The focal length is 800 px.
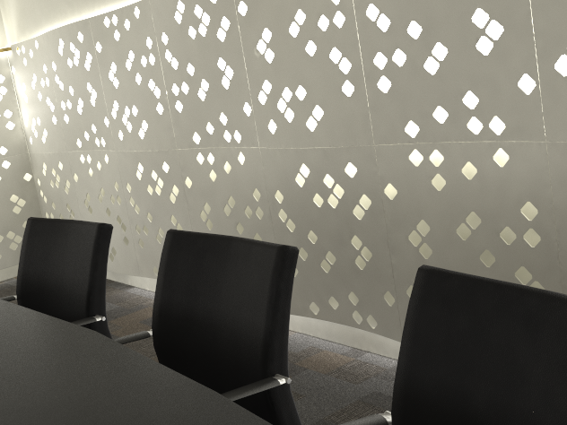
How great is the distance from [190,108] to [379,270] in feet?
3.71

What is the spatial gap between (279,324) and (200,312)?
0.26 meters

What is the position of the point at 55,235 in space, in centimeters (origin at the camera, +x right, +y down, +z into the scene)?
(-61, 6, 211)

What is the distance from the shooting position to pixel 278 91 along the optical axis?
9.06 feet

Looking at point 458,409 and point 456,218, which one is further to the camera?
point 456,218

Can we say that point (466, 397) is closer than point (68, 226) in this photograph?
Yes

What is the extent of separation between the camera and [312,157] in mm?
2689

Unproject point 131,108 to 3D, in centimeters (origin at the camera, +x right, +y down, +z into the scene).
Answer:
(-70, -48, 362)

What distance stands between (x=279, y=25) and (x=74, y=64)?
5.44ft

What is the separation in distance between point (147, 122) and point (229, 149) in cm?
58

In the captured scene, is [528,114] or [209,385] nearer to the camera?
[209,385]

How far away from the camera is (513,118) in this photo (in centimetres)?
208

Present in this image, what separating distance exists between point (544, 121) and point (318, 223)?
977 millimetres

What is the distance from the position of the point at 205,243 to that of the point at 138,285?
8.83 feet

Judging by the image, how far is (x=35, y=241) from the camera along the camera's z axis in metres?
2.16

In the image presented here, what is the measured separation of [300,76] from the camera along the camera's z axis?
265 cm

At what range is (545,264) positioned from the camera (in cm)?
211

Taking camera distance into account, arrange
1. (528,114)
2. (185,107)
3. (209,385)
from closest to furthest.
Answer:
(209,385) < (528,114) < (185,107)

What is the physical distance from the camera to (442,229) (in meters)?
2.36

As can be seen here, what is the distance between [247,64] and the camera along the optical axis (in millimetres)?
2875

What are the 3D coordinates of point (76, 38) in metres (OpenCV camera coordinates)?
(-1.03, -0.87, 3.87)

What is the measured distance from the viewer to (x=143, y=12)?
3357mm

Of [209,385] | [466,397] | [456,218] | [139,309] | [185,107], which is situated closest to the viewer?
[466,397]
